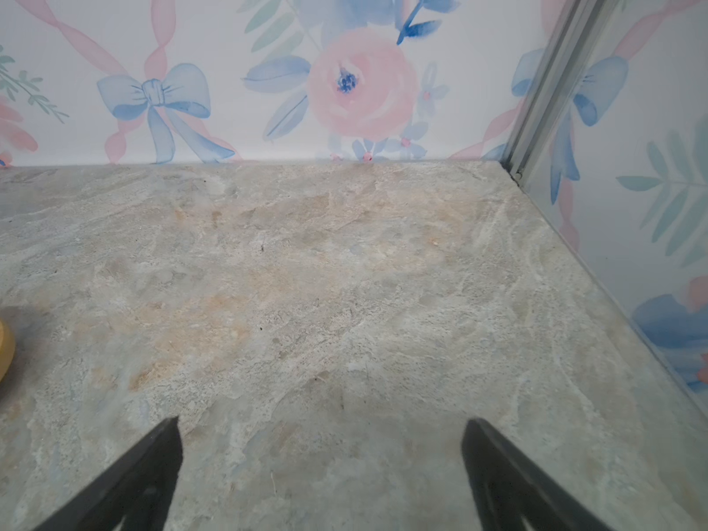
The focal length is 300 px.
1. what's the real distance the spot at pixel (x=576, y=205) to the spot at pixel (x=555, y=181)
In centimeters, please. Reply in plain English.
From the spot at pixel (x=576, y=205) to the spot at pixel (x=555, y=181) it is 4.6 centimeters.
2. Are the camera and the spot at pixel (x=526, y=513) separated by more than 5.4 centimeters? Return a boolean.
true
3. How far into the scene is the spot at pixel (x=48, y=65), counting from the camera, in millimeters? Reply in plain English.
The distance between the lens and the spot at pixel (x=48, y=65) is 332 millimeters.
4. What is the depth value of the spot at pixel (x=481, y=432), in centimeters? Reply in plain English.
Relative to the camera, the spot at pixel (x=481, y=432) sits at a depth of 9.0 centimeters.
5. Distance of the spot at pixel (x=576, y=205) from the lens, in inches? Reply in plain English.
The spot at pixel (x=576, y=205) sits 15.4 inches from the camera.
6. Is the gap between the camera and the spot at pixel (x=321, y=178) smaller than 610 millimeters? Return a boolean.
true
